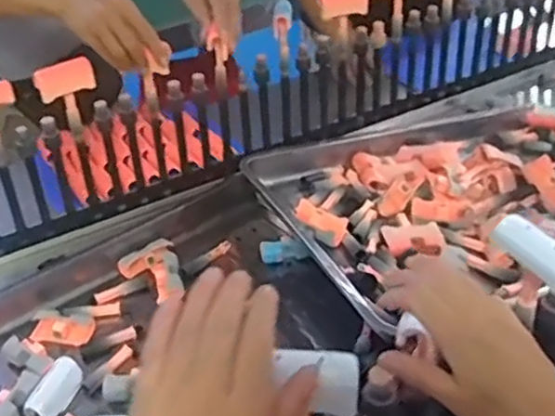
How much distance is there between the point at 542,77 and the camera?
137.0cm

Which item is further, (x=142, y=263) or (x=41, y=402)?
(x=142, y=263)

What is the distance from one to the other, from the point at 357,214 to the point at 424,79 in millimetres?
494

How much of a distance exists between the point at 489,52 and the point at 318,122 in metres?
0.434

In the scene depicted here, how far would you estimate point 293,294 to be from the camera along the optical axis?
896 mm

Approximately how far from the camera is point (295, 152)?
3.306ft

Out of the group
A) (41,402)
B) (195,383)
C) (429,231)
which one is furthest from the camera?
(429,231)

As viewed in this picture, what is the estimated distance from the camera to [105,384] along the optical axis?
75.4 centimetres

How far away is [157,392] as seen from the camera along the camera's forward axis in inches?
13.30

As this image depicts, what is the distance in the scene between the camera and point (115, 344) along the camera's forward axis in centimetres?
81.7

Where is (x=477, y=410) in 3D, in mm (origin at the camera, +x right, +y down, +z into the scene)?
(125, 127, 444)

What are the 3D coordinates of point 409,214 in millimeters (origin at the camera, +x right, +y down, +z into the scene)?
(172, 8, 907)

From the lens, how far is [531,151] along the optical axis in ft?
3.635

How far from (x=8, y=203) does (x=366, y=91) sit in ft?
2.102

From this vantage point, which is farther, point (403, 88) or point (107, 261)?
point (403, 88)

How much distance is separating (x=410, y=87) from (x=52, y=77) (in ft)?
2.295

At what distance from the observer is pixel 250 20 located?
2.336 metres

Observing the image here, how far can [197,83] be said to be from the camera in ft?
3.281

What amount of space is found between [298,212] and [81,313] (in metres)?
0.310

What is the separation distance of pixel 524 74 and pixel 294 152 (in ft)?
2.012

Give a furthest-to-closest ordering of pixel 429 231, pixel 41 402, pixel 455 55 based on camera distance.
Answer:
pixel 455 55
pixel 429 231
pixel 41 402

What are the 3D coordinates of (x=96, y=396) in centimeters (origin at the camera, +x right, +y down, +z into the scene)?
(-20.8, 21.6, 77.2)
